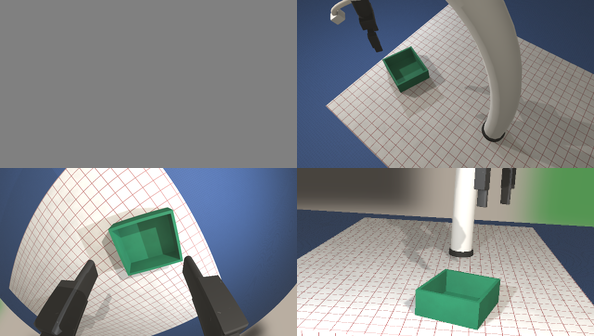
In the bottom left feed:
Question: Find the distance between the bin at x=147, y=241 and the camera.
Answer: 0.383 m

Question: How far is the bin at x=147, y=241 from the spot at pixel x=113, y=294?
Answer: 0.271 m

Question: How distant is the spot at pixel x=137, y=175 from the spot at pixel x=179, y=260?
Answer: 0.270 m

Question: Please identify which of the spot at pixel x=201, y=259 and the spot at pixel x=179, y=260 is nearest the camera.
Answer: the spot at pixel x=179, y=260

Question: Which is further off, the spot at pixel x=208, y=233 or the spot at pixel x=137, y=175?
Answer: the spot at pixel x=208, y=233

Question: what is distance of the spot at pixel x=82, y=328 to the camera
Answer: 0.627 m

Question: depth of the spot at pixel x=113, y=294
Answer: 0.481 m

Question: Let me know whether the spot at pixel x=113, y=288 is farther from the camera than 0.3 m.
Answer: yes

